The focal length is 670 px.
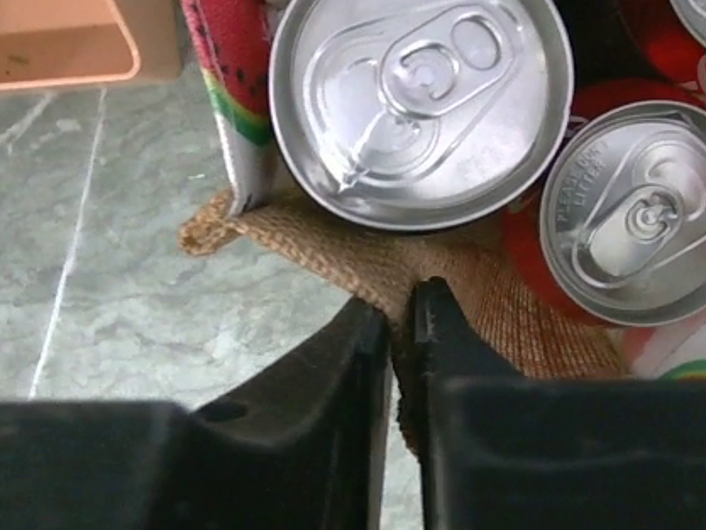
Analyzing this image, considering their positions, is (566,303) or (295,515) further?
(566,303)

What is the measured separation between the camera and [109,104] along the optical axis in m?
0.27

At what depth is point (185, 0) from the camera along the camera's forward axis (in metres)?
0.12

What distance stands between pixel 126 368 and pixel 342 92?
0.696ft

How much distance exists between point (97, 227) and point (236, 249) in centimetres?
5.6

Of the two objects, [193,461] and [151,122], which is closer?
[193,461]

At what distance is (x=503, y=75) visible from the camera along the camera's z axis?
0.11 metres

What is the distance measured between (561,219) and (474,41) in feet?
0.18

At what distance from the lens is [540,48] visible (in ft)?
0.38

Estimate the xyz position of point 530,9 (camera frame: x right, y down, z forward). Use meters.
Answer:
(0.032, -0.046, 0.113)

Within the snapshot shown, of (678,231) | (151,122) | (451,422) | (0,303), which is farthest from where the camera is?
(0,303)

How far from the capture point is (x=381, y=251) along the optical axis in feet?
0.45

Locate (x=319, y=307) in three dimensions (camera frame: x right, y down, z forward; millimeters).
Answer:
(-13, 17, 281)

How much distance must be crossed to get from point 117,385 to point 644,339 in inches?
8.42

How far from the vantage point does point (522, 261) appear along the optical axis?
16.5cm

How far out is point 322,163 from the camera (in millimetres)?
116

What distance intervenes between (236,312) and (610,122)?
182 millimetres

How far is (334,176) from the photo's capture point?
116 mm

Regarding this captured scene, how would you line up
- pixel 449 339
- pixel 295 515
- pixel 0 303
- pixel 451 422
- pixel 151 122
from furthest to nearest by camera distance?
pixel 0 303 > pixel 151 122 > pixel 449 339 > pixel 295 515 > pixel 451 422

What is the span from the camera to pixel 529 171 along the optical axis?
0.12 metres

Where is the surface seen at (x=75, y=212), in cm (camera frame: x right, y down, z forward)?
(-11.0, -2.2, 27.8)

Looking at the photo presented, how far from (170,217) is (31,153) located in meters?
0.06

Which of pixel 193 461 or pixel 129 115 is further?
pixel 129 115
